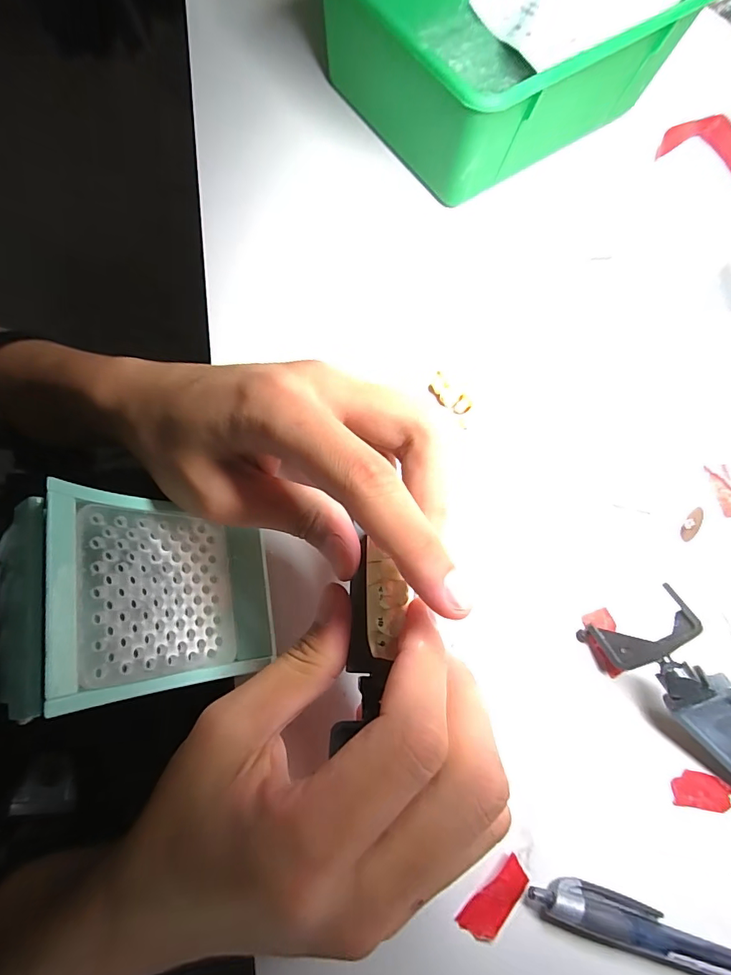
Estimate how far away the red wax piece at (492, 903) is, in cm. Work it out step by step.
Opposite edges: (519, 860), (462, 930)
Actual size ≈ 3.7 cm
Apparent size = √((519 - 462)² + (930 - 860)²) = 90 px
Focal length ≈ 440 px
Distance = focal length × actual size / apparent size = 440 × 3.7 / 90 = 18.1 cm
